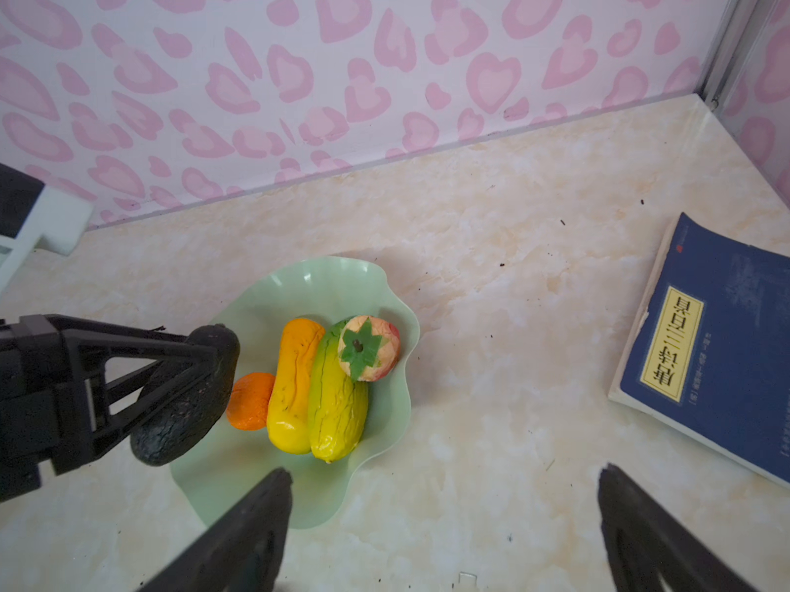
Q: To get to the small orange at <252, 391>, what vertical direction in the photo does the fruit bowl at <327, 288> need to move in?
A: Down
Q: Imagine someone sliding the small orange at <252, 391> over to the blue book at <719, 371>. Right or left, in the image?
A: Right
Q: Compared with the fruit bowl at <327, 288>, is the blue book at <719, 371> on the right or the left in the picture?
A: Right
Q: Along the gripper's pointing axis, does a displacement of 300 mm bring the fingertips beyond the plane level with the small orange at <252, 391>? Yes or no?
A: Yes
